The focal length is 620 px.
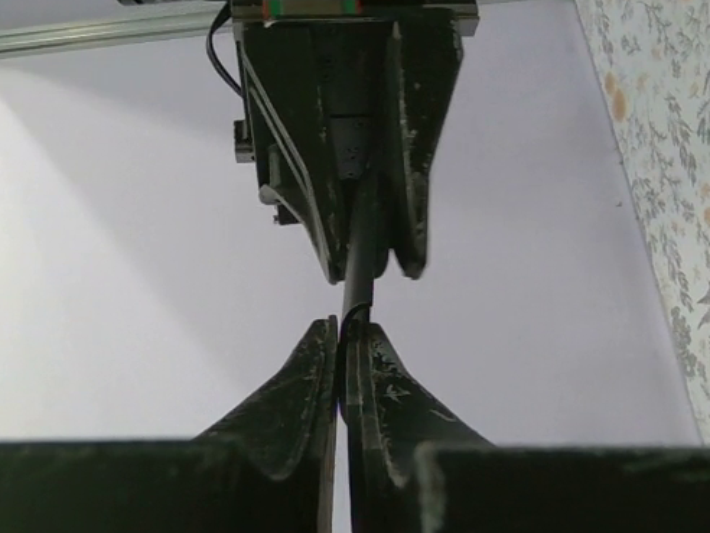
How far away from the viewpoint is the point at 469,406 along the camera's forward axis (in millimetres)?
728

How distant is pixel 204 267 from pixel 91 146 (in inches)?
10.39

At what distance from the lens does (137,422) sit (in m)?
0.758

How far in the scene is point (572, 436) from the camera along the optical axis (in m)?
0.708

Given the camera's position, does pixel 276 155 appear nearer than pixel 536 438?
Yes

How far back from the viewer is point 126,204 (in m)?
0.856

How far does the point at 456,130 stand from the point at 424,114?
710 mm

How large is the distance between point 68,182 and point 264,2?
0.782 metres

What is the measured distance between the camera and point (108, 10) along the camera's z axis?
92.1 cm

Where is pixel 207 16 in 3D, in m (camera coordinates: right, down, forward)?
(-0.225, -0.379, 0.937)

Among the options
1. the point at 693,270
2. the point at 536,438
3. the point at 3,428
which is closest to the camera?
the point at 693,270

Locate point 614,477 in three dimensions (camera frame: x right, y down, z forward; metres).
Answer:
(0.014, 0.011, 0.033)

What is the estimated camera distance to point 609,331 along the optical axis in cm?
74.7

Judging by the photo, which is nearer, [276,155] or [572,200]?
[276,155]

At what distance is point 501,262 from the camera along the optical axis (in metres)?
0.788

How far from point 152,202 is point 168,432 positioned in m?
0.310

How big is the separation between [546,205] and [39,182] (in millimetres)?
703

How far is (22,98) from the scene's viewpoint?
0.929 metres

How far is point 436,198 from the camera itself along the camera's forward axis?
828 mm

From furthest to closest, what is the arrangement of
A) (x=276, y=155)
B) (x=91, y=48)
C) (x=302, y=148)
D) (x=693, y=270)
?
(x=91, y=48), (x=693, y=270), (x=276, y=155), (x=302, y=148)

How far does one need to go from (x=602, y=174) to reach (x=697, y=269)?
0.735 ft

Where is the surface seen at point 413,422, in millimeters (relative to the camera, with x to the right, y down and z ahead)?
(8, 21, 85)

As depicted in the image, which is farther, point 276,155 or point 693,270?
point 693,270
